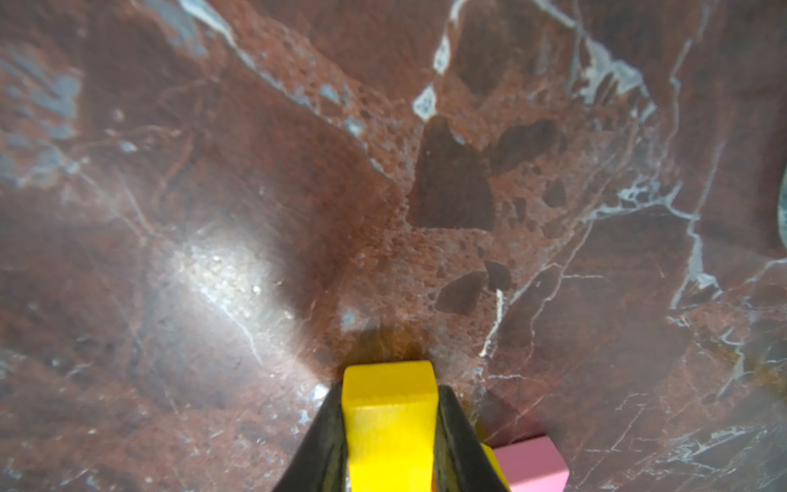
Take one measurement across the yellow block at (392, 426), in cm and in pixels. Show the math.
Real size ≈ 2.7 cm
Endpoints: (345, 426), (435, 426)
Size in the image = 435 − 345 = 90 px
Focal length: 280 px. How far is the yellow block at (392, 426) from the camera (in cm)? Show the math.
Depth = focal length × real size / size in the image = 280 × 2.7 / 90 = 8.4 cm
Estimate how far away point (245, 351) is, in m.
0.082
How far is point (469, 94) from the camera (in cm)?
6.5
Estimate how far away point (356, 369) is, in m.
0.089
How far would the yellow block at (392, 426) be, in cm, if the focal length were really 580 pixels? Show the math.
Depth = focal length × real size / size in the image = 580 × 2.7 / 90 = 17.4 cm
